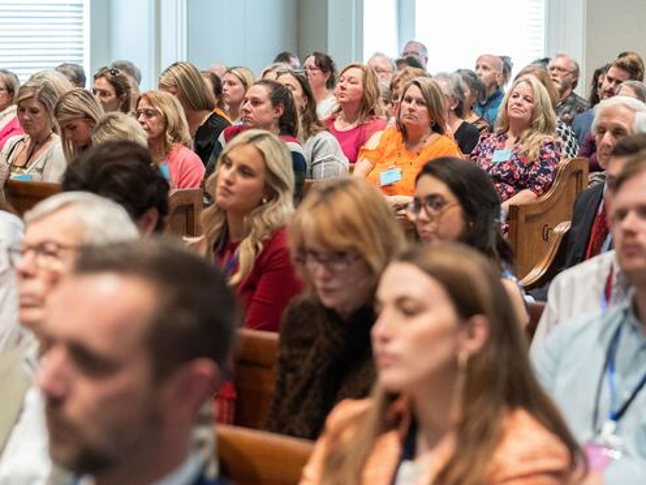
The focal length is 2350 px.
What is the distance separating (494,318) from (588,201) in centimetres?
485

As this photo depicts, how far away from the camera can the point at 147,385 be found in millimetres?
2704

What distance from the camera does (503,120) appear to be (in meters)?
12.7

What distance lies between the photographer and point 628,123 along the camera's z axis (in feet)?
29.1

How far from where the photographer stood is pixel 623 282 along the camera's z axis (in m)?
5.89

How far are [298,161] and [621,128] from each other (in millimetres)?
2488

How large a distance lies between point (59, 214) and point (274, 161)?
2.86m

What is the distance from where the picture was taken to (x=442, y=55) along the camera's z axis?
2258cm

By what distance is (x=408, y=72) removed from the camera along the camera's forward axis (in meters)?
15.5

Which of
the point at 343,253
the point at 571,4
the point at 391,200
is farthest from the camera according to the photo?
the point at 571,4

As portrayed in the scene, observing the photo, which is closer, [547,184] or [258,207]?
[258,207]

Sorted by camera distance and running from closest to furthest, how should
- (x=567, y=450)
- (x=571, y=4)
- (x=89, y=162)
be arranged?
(x=567, y=450), (x=89, y=162), (x=571, y=4)

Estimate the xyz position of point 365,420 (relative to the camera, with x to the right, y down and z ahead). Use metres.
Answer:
(0.07, 0.30, 4.02)

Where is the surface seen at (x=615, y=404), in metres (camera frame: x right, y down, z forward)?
(0.60, 0.33, 4.83)

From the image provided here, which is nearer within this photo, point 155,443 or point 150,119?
point 155,443

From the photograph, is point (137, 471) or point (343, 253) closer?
point (137, 471)

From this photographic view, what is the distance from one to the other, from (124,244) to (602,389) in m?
2.11

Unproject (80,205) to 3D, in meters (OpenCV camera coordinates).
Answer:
(-0.51, -0.08, 4.98)

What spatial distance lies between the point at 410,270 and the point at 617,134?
517 cm

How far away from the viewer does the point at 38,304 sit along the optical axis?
190 inches

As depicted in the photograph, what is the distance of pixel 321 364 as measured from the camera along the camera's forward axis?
5.25m

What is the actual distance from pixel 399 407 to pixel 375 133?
9987 mm

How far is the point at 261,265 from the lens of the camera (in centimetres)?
730
